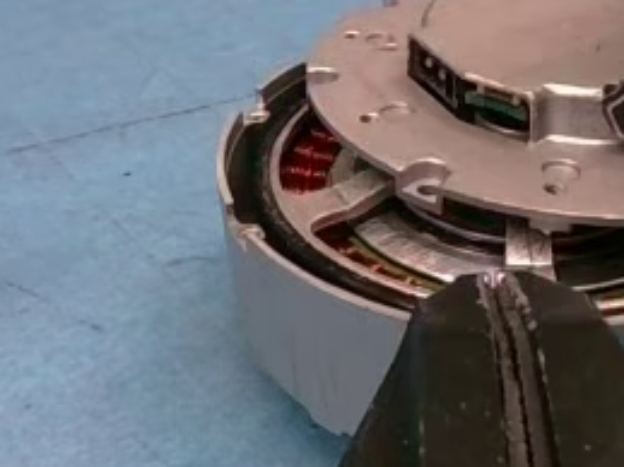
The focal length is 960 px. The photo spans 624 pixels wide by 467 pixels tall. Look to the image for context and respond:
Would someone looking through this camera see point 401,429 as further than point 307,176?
No

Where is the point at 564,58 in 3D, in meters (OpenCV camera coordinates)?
(0.036, -0.024, 0.129)

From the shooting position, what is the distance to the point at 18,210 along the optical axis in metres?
0.195

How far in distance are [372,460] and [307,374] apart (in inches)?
1.93

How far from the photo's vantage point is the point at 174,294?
171 mm

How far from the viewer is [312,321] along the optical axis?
0.382 ft

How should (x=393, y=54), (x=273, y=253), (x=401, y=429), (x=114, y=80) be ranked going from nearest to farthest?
(x=401, y=429) < (x=273, y=253) < (x=393, y=54) < (x=114, y=80)

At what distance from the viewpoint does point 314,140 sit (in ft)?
0.471

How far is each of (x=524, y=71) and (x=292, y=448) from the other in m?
0.064

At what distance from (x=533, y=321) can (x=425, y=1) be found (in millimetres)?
97

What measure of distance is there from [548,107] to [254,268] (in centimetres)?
4.4

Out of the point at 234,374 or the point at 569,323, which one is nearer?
the point at 569,323

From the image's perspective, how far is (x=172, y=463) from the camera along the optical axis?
0.463 ft

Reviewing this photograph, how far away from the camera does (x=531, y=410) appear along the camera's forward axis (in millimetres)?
73

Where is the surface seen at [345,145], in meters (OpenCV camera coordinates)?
(0.005, -0.012, 0.128)

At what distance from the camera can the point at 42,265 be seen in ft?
0.592

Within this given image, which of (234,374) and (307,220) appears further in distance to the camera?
(234,374)

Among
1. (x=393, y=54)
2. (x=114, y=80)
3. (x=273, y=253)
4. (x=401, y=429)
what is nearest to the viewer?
(x=401, y=429)

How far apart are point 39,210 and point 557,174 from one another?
0.115m

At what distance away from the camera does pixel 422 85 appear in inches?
5.38

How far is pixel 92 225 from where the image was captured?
0.189 metres

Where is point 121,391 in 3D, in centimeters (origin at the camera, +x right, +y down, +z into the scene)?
(-2.9, 2.5, 15.3)

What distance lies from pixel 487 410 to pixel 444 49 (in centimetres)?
7.2
